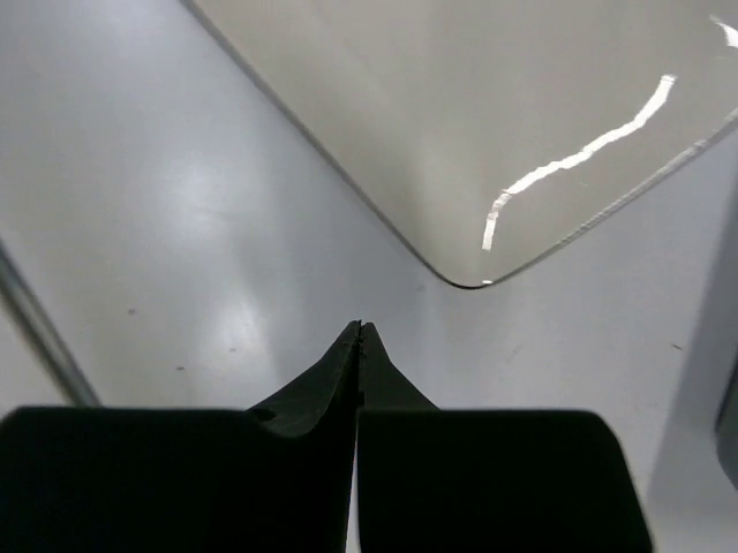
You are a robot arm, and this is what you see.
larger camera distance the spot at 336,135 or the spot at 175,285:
the spot at 175,285
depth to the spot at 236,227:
21cm
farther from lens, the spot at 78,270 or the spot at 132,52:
the spot at 78,270
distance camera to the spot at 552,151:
20cm
